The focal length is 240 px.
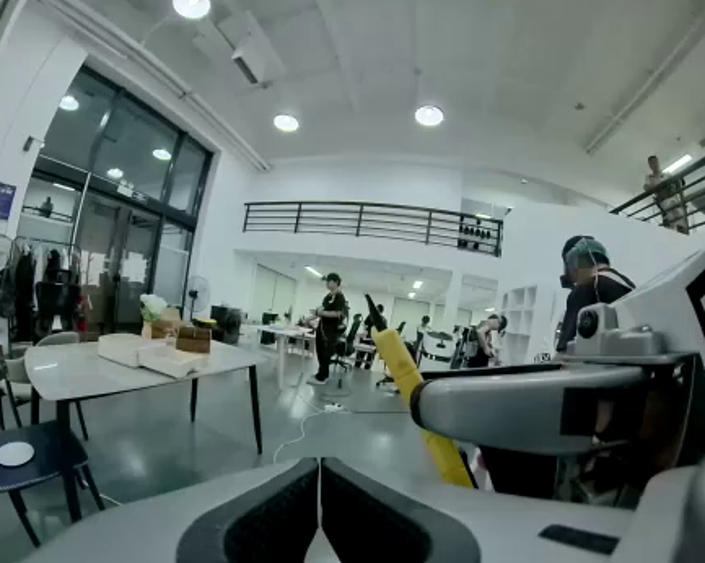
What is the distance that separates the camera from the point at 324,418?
2.21 meters

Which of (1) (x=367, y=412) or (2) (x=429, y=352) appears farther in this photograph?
(2) (x=429, y=352)

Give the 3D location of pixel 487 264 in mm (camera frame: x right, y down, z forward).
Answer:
(2803, -430, 4997)

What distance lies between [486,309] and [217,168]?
26.873 ft

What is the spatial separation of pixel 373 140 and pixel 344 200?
4.985ft

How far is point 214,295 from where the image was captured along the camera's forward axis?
5371 millimetres

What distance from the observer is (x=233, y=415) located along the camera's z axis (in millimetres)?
1855

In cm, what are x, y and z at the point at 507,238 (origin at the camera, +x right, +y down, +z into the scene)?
(310.9, -95.9, 476.9)

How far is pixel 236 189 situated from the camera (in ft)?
19.45

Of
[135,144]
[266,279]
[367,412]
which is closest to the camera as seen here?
[367,412]

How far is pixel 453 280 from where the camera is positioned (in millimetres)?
5046

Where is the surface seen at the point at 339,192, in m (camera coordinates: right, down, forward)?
(-0.280, -2.143, 5.958)

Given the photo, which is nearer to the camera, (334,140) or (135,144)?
(135,144)

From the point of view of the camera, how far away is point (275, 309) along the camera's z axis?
7.41 metres

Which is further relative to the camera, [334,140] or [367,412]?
[334,140]

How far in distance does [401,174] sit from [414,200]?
0.74 m

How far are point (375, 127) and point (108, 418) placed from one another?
20.809ft

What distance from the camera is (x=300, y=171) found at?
6.27 metres

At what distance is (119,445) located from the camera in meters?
0.95

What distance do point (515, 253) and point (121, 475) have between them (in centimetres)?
582.0

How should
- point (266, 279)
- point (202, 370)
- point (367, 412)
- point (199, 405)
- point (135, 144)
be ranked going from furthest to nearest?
point (266, 279) > point (135, 144) > point (367, 412) > point (199, 405) > point (202, 370)

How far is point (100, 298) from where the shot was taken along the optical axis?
291.0 centimetres

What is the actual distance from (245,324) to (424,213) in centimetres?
509.7
